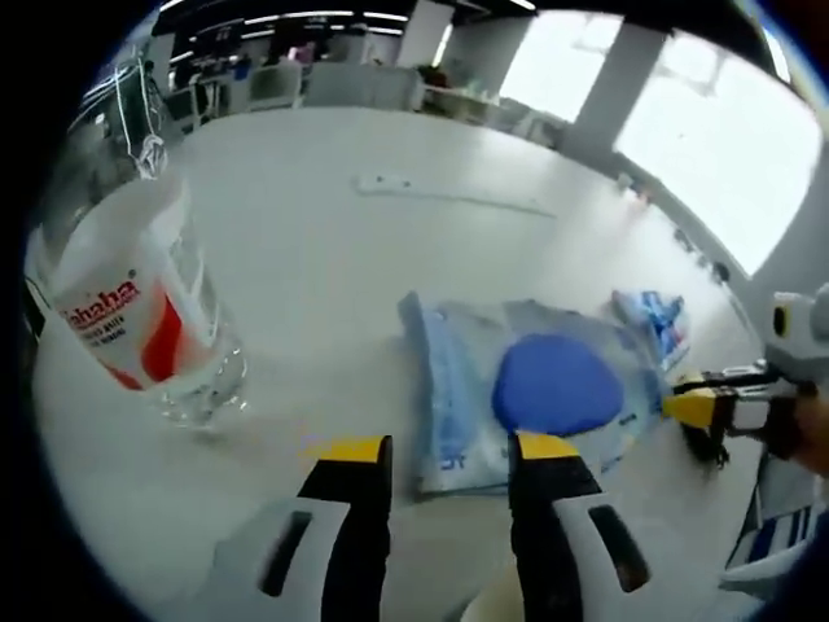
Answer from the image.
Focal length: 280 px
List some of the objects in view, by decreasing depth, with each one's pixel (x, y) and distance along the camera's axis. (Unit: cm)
small blue white packet: [662, 319], 23.8 cm
blue plastic package: [461, 349], 15.5 cm

